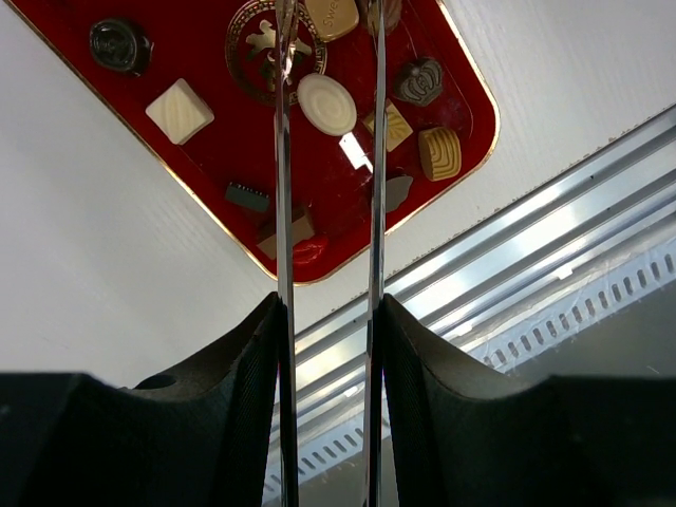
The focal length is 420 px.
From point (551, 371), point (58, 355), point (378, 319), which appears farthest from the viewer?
point (551, 371)

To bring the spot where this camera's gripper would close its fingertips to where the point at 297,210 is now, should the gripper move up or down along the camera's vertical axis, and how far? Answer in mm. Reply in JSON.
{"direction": "up", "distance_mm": 46}

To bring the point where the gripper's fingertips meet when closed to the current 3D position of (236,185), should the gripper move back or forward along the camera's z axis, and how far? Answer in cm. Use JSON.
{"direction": "forward", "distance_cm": 9.8}

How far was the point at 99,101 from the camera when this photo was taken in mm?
227

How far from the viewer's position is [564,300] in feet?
1.04

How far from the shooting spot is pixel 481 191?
0.897ft

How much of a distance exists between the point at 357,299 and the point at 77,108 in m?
0.21

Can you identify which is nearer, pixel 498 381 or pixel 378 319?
pixel 498 381

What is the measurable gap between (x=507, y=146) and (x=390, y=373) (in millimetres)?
203

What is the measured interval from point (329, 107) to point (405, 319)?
0.494 feet

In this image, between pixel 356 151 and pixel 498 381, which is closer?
pixel 498 381

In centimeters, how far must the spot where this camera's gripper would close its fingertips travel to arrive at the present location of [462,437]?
9.9

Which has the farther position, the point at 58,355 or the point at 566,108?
the point at 58,355

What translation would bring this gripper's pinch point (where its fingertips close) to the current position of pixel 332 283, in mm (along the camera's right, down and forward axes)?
(-1, 1, 141)

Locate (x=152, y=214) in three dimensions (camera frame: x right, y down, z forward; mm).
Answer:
(-116, -25, 256)

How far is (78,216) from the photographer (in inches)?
9.89

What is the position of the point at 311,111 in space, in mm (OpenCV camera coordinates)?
(-15, -80, 229)

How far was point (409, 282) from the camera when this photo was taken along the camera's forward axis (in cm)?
29.6

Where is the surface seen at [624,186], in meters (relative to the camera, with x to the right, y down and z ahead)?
(0.197, -0.048, 0.283)

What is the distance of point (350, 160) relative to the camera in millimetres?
253

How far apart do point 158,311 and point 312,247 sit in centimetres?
11.7

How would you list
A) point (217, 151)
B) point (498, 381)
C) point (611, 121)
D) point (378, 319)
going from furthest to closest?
point (611, 121) > point (217, 151) > point (378, 319) > point (498, 381)

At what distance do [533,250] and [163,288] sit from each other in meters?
0.26

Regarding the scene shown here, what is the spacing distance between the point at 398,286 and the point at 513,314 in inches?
3.79

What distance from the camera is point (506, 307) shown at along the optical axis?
31.4cm

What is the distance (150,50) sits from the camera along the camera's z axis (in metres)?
0.22

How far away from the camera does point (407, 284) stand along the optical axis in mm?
297
